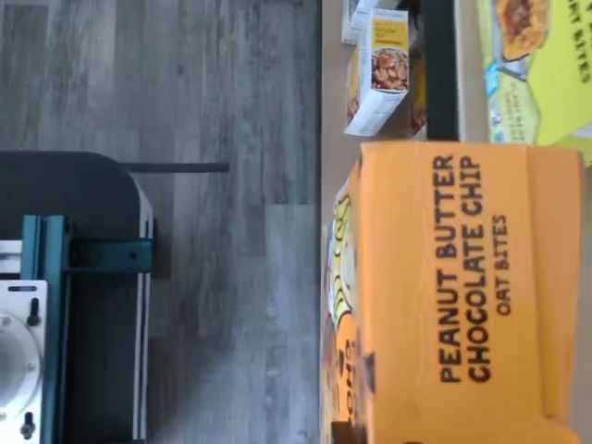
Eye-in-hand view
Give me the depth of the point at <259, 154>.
42.7 inches
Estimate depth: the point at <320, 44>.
43.5 inches
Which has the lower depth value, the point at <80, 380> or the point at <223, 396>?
the point at <80, 380>
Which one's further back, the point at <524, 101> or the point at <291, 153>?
the point at <291, 153>
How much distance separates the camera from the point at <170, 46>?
43.6 inches
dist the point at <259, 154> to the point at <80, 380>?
22.0 inches
